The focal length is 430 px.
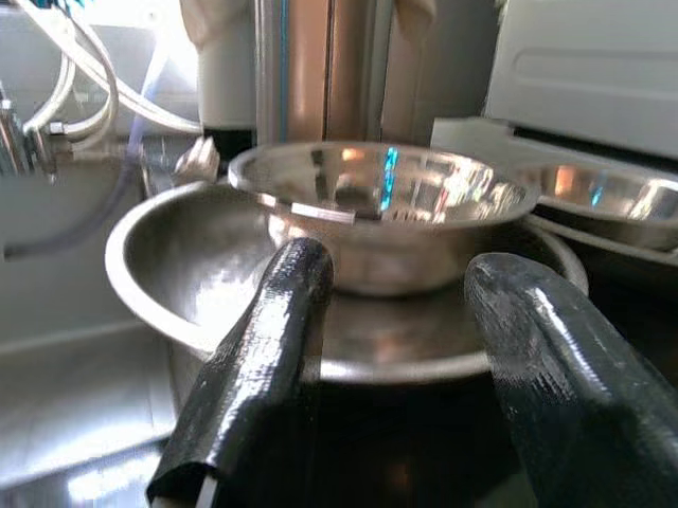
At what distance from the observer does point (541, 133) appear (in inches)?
18.99

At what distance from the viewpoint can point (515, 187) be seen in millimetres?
211

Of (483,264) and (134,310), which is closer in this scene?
(483,264)

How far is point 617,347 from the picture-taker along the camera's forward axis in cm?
6.2

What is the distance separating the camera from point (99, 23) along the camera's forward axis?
0.455 meters

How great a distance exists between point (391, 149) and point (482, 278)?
0.593 feet

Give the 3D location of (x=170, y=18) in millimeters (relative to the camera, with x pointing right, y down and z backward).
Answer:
(-189, -259, -472)

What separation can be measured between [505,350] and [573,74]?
45.9cm

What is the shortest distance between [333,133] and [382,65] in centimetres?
7.1

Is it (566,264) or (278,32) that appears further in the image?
(278,32)

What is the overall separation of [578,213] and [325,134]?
204mm

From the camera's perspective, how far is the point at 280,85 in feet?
1.100

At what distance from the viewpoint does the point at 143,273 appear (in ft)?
0.537

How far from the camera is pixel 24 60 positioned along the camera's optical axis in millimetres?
438

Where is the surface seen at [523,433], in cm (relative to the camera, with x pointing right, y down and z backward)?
(3.2, 3.2, -7.4)

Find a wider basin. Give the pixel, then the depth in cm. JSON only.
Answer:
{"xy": [160, 249], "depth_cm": 18.7}

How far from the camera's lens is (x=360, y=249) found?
17.0 cm

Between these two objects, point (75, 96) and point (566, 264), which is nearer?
point (566, 264)
